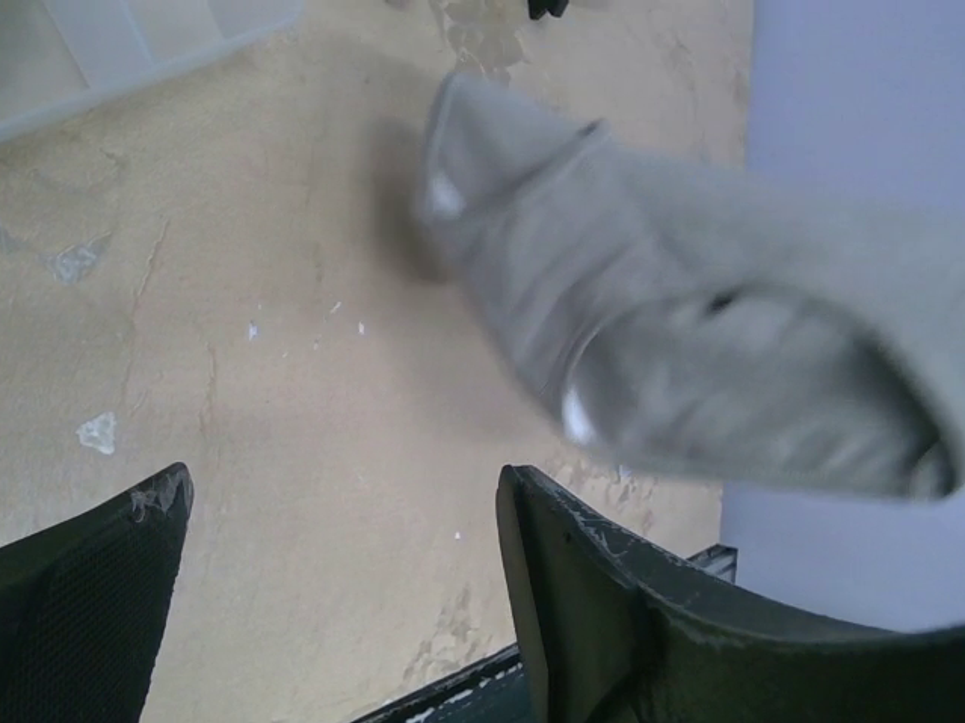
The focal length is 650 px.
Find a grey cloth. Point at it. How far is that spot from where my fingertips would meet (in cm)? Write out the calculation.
Where the fingertips would meet: pixel (357, 478), depth ≈ 14.8 cm
Grey cloth: pixel (757, 332), depth ≈ 26.4 cm
Ahead = object depth − fingertip depth = 26.4 − 14.8 = 11.6 cm
Right of the fingertips ≈ 15.7 cm
Down from the fingertips ≈ -4.0 cm
Straight-line distance = √(ahead² + right² + down²) = √(11.6² + 15.7² + (-4.0)²) = 19.9 cm
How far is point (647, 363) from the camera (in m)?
0.277
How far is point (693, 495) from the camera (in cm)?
74.2
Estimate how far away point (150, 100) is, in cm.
27.3
